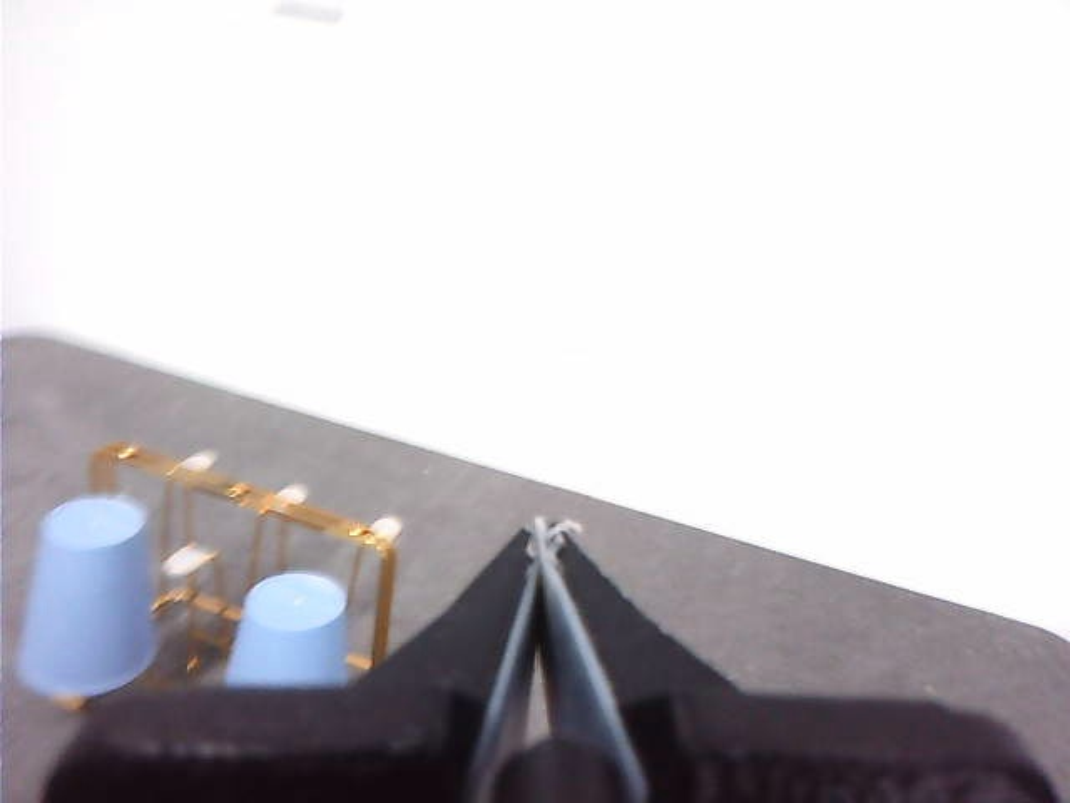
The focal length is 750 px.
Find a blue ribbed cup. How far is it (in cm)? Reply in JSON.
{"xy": [87, 644], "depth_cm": 47.3}
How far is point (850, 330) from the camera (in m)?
0.76
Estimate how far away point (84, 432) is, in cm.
82.8
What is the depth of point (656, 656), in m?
0.09
